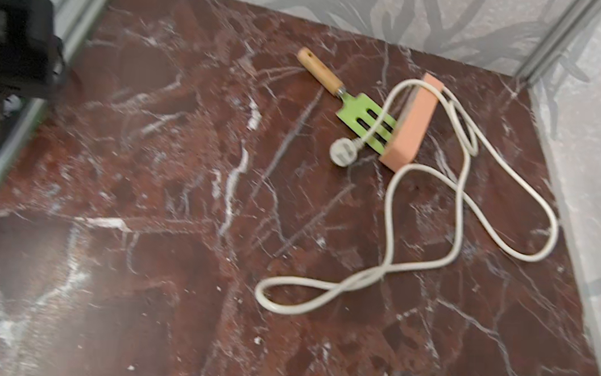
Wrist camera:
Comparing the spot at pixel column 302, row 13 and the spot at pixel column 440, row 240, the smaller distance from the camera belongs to the spot at pixel column 440, row 240.
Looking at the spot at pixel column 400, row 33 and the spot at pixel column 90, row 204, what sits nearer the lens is the spot at pixel column 90, row 204.
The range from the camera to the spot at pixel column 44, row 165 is 45.7 centimeters.
